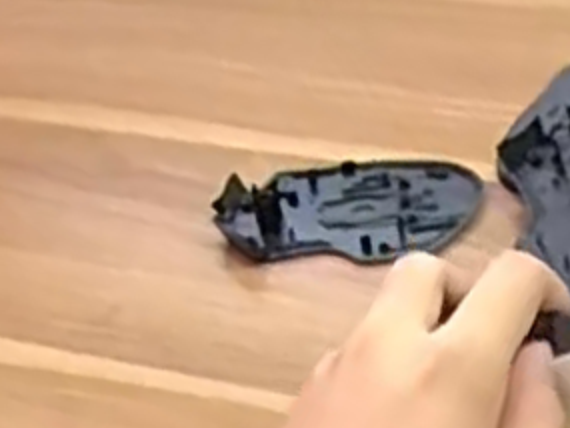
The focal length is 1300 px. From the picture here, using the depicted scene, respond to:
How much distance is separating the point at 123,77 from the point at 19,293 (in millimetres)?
159

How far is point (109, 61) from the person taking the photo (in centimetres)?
70.0

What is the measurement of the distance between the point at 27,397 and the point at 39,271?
3.97 inches

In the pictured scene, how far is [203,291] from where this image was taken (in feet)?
1.835

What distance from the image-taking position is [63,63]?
72.0 cm

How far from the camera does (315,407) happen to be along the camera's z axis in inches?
14.04

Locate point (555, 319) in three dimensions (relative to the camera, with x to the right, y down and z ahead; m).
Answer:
(0.083, 0.032, 0.394)

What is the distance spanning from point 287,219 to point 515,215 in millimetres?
102

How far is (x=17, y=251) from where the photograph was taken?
1.964ft

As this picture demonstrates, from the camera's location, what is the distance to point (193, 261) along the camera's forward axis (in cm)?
56.9

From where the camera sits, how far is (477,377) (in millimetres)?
346

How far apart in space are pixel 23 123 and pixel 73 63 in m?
0.066

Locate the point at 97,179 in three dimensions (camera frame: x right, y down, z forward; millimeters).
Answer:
(-88, -16, 614)

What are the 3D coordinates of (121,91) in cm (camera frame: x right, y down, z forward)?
(-8.6, -6.5, 69.1)

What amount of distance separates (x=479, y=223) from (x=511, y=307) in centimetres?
20.8

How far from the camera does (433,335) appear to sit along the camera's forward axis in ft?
1.176

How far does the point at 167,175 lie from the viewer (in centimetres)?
61.1

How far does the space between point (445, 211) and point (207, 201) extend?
108mm
